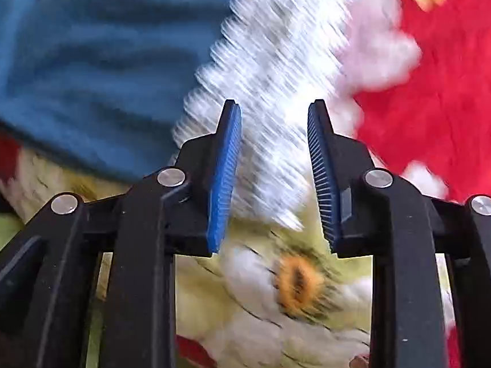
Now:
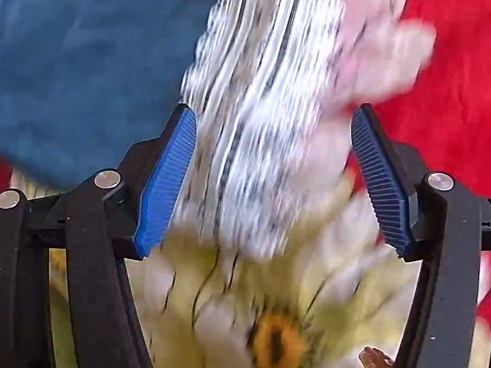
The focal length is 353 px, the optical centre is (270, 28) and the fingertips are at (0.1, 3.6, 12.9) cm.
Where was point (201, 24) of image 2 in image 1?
[215, 30]
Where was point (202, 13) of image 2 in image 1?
[216, 21]
